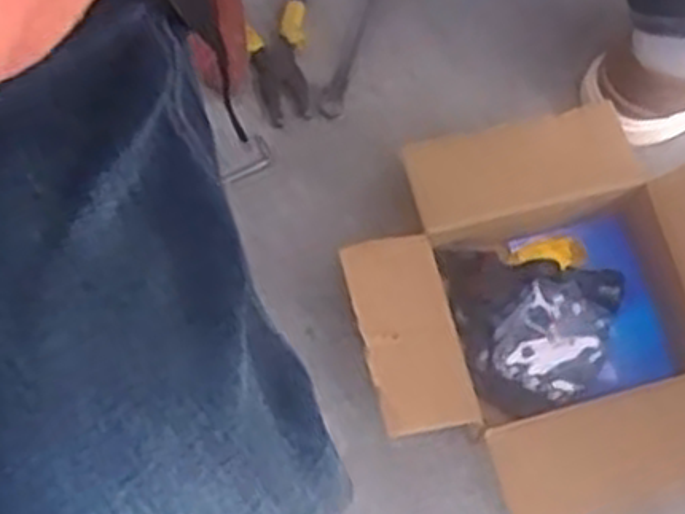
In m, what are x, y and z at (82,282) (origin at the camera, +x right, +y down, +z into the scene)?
(-0.089, 0.009, 0.396)

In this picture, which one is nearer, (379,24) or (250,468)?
(250,468)

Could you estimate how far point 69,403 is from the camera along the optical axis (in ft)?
1.199

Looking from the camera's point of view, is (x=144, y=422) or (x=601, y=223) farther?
(x=601, y=223)

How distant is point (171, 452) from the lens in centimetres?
35.4

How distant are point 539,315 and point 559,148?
0.432 ft

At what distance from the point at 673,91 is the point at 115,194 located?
0.583m

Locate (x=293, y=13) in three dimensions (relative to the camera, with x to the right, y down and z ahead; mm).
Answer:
(-41, -208, 966)

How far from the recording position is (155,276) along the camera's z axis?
413 mm

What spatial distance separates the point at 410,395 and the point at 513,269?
0.153 meters

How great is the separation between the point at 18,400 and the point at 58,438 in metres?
0.021

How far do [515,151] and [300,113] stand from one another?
0.631ft

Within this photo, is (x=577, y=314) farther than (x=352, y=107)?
No

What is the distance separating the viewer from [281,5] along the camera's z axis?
96.5cm

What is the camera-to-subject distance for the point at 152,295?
40.5 cm

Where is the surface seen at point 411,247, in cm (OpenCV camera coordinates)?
(5.0, -0.7, 81.4)

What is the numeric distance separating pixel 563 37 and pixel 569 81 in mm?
44

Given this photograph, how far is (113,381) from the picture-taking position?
36.9 cm

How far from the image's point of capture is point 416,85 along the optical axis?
0.964m

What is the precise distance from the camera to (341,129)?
95.2 centimetres

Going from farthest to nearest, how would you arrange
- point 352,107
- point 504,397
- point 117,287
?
point 352,107 → point 504,397 → point 117,287

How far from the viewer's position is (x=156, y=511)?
0.345 m

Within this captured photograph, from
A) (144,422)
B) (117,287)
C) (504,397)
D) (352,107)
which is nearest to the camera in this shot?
(144,422)
